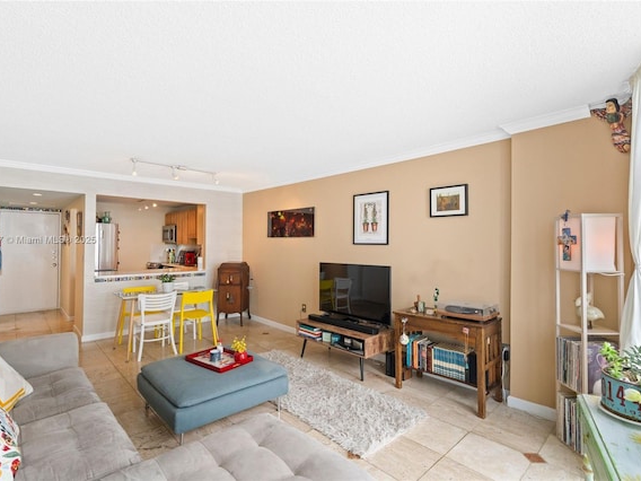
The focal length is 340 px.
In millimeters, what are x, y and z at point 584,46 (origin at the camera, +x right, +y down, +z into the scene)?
(1363, -1003, 1773)

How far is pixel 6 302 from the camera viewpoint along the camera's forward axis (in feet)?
21.4

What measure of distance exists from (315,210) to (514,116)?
2.84 m

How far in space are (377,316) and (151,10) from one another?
3.28m

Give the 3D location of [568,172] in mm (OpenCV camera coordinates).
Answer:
(1933, -534, 2673)

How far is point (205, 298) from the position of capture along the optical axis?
14.9 feet

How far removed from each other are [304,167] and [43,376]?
3.44 meters

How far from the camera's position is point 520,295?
2898 mm

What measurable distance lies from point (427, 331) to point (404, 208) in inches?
54.5

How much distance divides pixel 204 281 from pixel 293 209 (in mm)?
2159

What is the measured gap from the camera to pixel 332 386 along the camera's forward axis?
10.8ft

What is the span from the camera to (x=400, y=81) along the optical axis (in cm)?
214

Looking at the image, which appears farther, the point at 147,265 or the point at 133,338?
the point at 147,265

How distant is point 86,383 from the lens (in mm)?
2370

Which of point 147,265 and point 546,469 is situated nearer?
point 546,469

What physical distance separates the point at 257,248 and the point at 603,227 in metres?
4.83

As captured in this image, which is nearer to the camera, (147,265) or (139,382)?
(139,382)

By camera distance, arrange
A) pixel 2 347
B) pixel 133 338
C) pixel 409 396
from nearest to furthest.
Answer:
1. pixel 2 347
2. pixel 409 396
3. pixel 133 338

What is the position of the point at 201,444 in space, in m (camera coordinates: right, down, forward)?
(-0.62, 1.06, 1.73)

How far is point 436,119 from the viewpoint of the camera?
9.19 ft

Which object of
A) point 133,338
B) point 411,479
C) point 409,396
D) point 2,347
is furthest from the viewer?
point 133,338

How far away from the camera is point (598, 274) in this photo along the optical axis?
8.39 feet

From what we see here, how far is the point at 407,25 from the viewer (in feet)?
5.14
